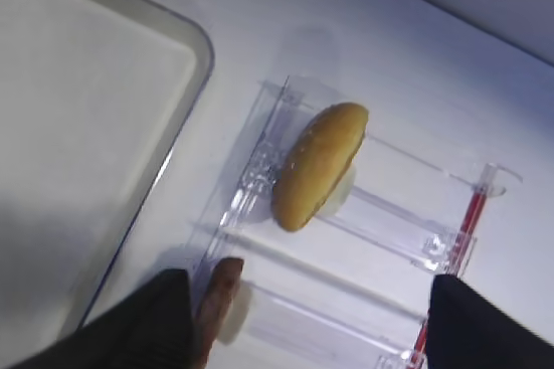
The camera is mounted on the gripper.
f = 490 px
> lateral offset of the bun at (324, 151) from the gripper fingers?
right: 0.6 cm
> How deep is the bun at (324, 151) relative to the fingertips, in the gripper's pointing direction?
16.7 cm
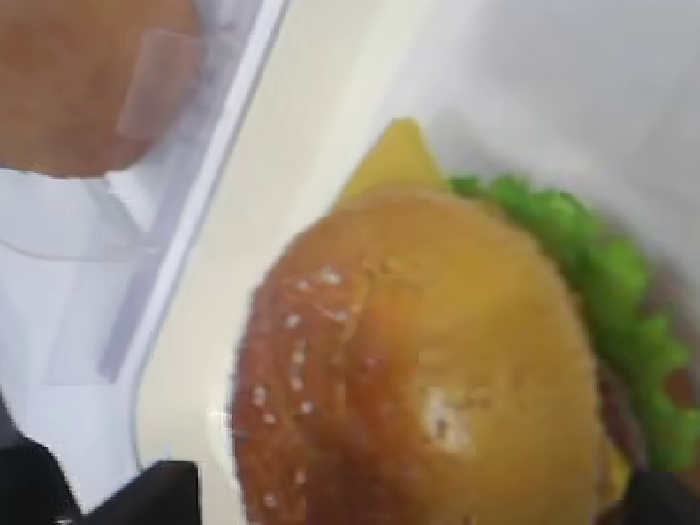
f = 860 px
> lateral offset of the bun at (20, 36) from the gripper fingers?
left: 12.5 cm
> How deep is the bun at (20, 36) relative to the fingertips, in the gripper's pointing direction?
18.4 cm
